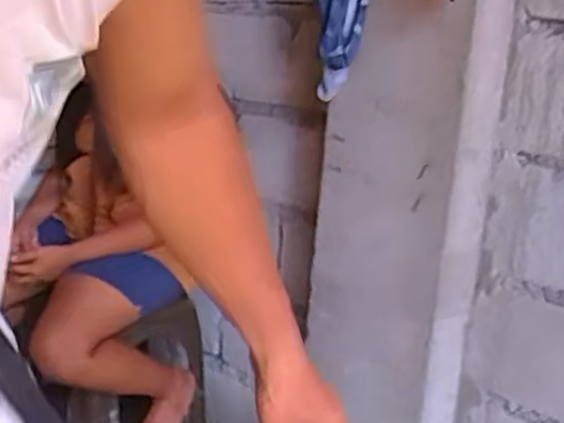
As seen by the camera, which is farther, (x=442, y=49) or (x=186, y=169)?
(x=442, y=49)

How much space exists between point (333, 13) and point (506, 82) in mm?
322

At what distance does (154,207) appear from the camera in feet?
1.781

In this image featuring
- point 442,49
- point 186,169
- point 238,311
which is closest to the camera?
point 186,169

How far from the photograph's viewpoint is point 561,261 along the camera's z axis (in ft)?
4.443

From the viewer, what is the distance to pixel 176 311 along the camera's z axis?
6.001 feet

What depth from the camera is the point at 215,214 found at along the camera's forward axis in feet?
1.808

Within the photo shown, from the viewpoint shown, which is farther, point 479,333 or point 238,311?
point 479,333

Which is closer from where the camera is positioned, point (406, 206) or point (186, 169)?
point (186, 169)

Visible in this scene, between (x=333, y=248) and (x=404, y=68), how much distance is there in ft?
1.257

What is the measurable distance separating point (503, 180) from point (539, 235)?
0.370 ft

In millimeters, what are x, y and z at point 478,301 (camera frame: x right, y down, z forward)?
(353, 164, 1464)

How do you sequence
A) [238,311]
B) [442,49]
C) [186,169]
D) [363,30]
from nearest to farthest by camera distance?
[186,169] < [238,311] < [442,49] < [363,30]

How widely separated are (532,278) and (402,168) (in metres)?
0.291

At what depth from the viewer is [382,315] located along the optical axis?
1464 mm

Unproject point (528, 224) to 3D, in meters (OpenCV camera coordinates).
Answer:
(0.421, 0.022, 1.394)

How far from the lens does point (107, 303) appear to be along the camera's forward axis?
1565 mm

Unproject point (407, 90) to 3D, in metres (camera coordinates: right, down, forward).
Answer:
(0.210, -0.202, 1.353)

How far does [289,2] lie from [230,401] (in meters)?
0.964

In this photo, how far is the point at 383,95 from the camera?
1.402m

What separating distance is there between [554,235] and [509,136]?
184 millimetres

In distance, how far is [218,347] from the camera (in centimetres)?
201.8

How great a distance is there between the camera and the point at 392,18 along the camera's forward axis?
1.382m
